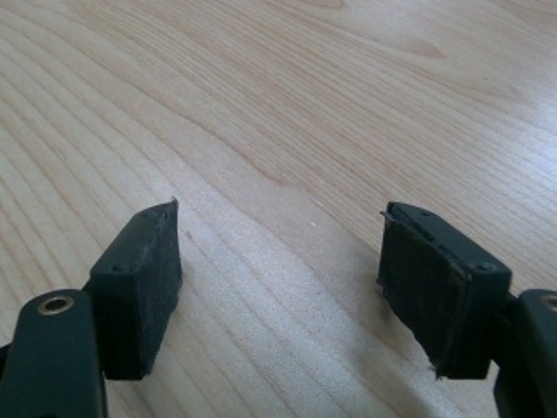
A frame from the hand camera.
Q: Which one is closer up, point 181,387 or point 32,380?
A: point 32,380
Q: Which of point 392,281 and point 498,199 is at the front, depth-wise?
A: point 392,281
Q: Roughly how far is point 32,380 from point 498,199 in the actual scene, in cm? No need to be exact.
A: 13
Q: What is the distance between point 93,241 and point 441,255, measured point to point, in cm? No need to be exact.
A: 9
Q: how far away is point 171,394 from the camera in this shot
(Unit: cm) No need to be exact.
A: 9
Q: How far away from the viewer does point 93,241 sit, in cm? No need to be exact.
A: 11
